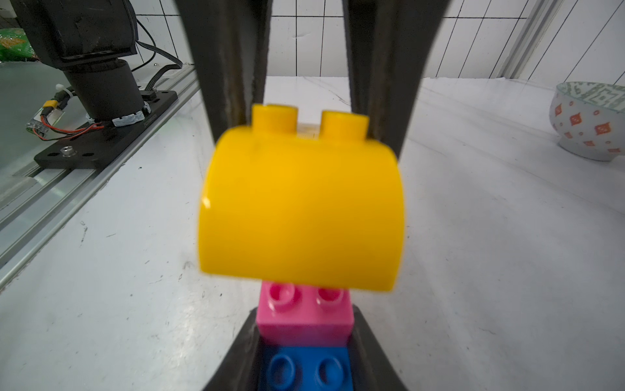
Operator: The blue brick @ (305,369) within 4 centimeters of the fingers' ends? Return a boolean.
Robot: true
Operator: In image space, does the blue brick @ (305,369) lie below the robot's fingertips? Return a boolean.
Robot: True.
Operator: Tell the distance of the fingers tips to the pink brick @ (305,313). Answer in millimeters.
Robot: Around 31 millimeters to the pink brick @ (305,313).
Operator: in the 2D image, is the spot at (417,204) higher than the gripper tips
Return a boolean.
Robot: True.
